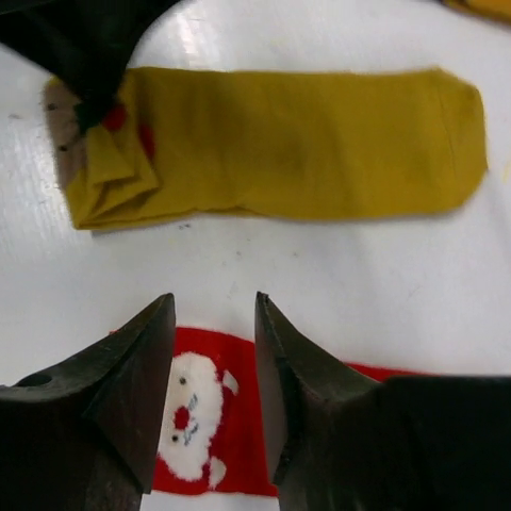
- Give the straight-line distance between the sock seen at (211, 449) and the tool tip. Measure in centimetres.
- 10.7 centimeters.
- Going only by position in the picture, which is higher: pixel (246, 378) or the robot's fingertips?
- The robot's fingertips.
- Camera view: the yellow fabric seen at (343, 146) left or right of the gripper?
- Right.
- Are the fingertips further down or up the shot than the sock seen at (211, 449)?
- Up.
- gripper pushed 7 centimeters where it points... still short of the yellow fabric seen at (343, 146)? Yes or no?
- Yes.
